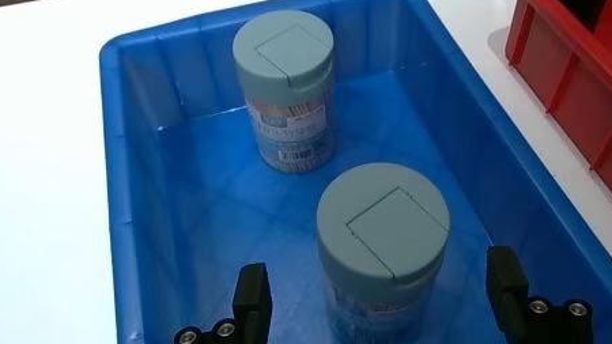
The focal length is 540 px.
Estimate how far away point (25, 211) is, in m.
0.29
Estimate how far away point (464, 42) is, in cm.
38.6
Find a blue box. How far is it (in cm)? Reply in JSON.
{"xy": [197, 205], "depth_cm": 28.2}
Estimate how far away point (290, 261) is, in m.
0.26
